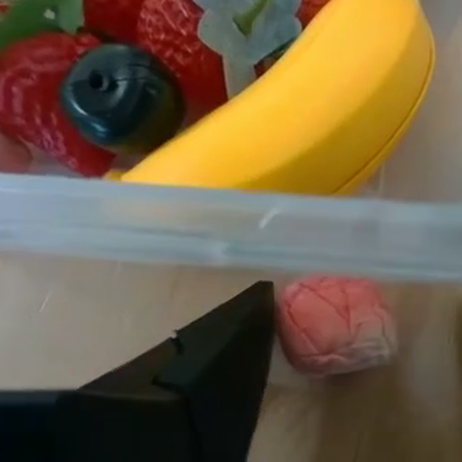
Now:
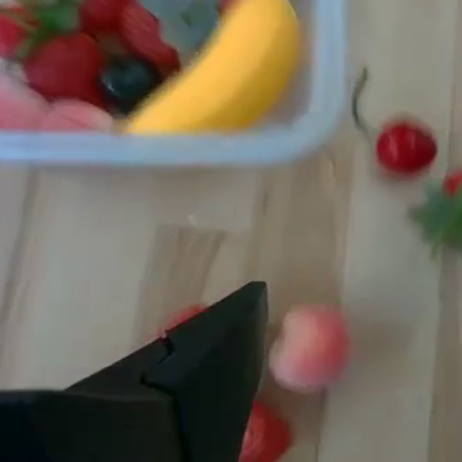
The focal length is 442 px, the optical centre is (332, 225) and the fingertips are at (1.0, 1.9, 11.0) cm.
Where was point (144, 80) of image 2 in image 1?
[149, 107]
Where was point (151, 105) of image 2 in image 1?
[162, 148]
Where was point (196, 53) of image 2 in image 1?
[257, 78]
